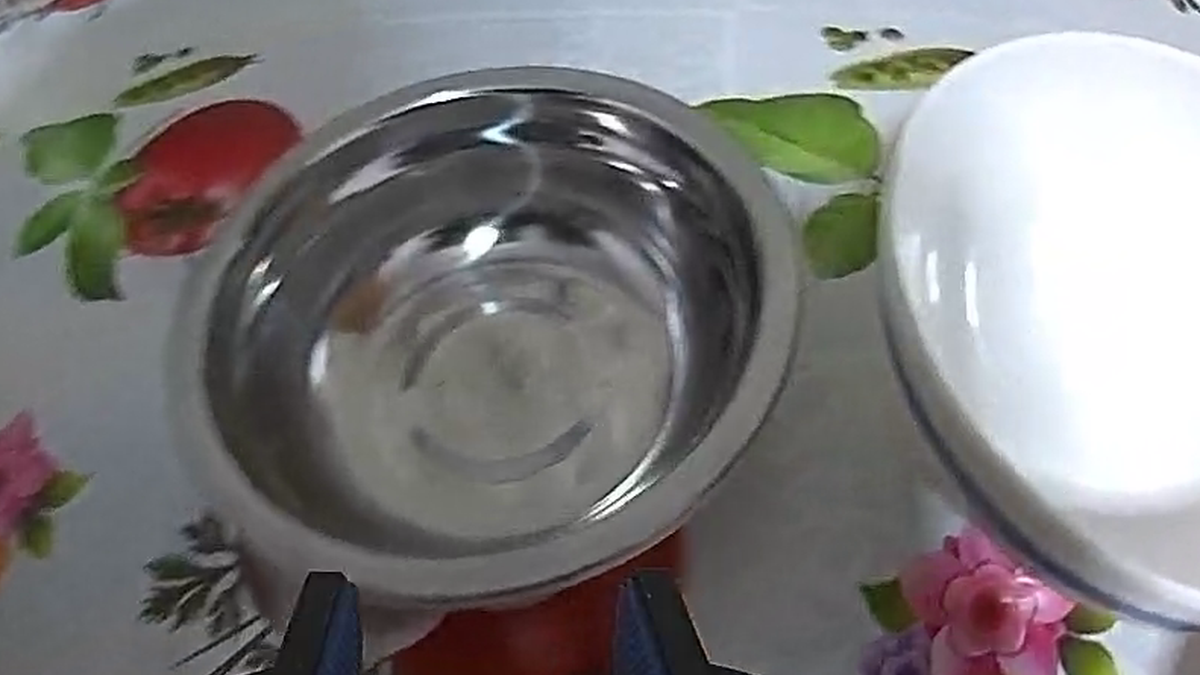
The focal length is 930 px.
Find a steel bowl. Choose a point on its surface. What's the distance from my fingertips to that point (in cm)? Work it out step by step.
Where the fingertips would meet: pixel (486, 613), depth ≈ 12.9 cm
Steel bowl: pixel (501, 320), depth ≈ 21.7 cm
Ahead = object depth - fingertip depth = 21.7 - 12.9 = 8.8 cm
Right of the fingertips ≈ 0.4 cm
Down from the fingertips ≈ -4.5 cm
Straight-line distance = √(ahead² + right² + down²) = √(8.8² + 0.4² + (-4.5)²) = 9.9 cm
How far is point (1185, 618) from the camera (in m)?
0.093
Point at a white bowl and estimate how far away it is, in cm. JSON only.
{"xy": [1159, 328], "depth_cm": 14.5}
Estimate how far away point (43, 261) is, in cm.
27.8
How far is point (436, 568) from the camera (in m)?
0.153
